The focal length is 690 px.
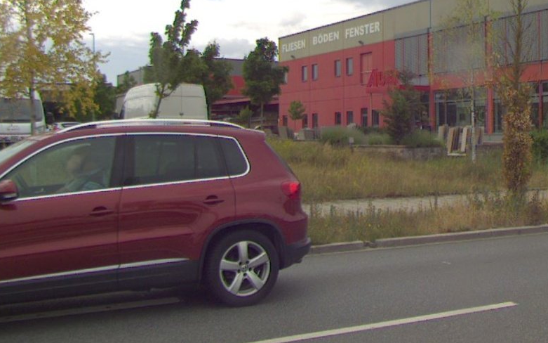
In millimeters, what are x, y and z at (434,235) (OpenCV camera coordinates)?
(2482, 951, 10497)

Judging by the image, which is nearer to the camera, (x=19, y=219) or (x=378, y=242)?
(x=19, y=219)

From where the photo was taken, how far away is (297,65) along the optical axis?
241ft

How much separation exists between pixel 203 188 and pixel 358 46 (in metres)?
58.2

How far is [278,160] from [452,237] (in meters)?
4.63

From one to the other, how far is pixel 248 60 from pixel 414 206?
23.7m

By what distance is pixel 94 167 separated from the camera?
19.8ft

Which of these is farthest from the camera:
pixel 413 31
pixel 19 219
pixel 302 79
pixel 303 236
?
pixel 302 79

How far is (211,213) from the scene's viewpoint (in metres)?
6.33

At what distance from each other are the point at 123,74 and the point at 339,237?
185 feet

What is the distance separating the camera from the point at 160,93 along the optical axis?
77.5ft

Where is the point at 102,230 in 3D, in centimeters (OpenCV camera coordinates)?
(-138, 45, 603)

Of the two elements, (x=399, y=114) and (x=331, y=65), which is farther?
(x=331, y=65)

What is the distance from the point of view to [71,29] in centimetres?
1611

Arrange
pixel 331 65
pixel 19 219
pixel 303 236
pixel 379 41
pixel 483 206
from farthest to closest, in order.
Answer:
pixel 331 65, pixel 379 41, pixel 483 206, pixel 303 236, pixel 19 219

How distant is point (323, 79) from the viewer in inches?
2698

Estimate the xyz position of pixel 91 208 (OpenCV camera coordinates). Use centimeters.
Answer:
(-144, 28, 596)

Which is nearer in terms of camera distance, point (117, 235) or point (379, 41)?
point (117, 235)

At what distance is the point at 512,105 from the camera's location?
42.2 ft

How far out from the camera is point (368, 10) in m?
61.1

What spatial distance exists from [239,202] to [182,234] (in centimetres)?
57

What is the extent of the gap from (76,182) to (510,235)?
6801 millimetres

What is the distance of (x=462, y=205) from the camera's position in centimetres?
1280
